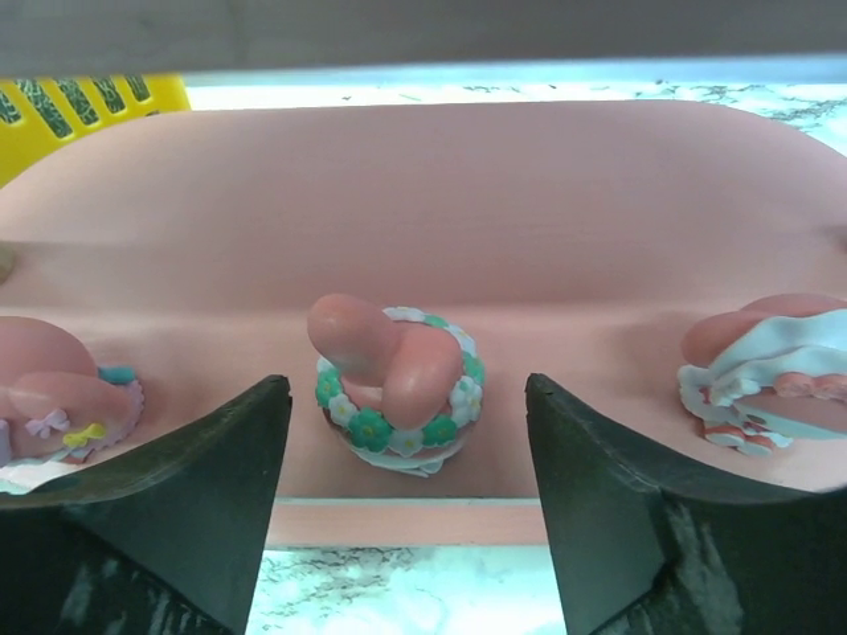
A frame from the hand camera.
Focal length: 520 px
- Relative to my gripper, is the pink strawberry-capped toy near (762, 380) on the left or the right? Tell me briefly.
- Right, that's it.
